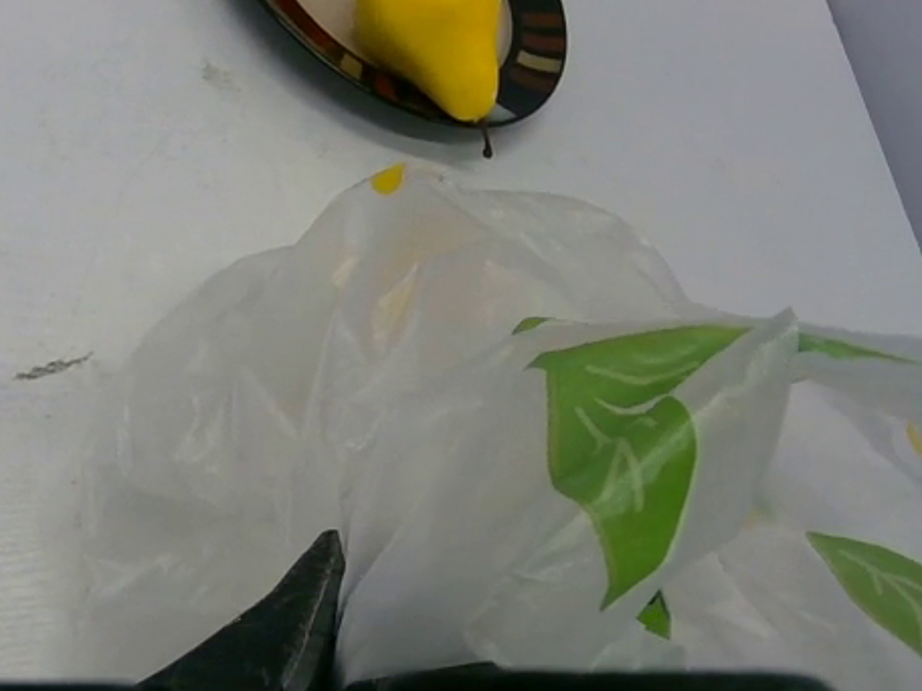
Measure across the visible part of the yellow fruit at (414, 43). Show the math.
Real span ≈ 6.9 cm
Opposite edges: (358, 43), (496, 43)
Apparent span = 496 - 358 = 138 px
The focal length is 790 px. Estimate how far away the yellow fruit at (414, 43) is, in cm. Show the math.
Distance = focal length * real span / apparent span = 790 * 6.9 / 138 = 39.5 cm
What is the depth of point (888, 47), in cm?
70.2
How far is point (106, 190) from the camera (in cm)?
32.2
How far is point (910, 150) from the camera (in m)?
0.69
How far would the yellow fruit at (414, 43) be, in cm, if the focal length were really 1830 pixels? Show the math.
Distance = focal length * real span / apparent span = 1830 * 6.9 / 138 = 91.5 cm
